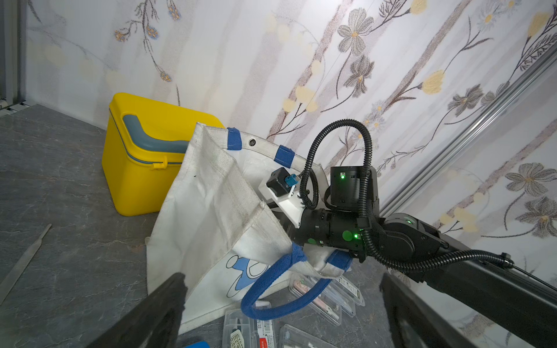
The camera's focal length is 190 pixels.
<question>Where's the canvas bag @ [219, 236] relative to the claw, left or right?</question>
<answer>left</answer>
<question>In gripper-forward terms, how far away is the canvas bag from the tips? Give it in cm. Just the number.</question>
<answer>10.4</answer>
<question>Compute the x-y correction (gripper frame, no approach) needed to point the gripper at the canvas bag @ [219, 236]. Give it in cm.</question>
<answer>7.2 to the left / 7.2 down</answer>
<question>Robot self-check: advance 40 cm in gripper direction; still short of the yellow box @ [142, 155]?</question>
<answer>No.</answer>
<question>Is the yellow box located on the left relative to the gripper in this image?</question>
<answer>Yes.</answer>
